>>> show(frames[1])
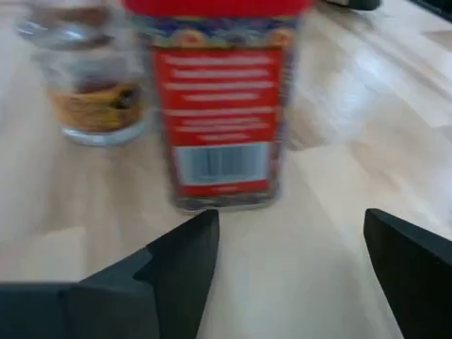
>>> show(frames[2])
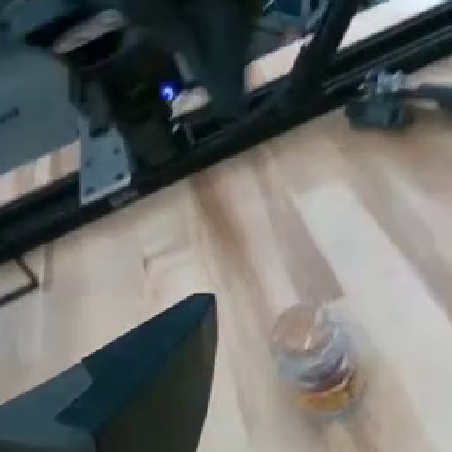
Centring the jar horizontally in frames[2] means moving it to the left.
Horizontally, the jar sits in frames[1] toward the left.
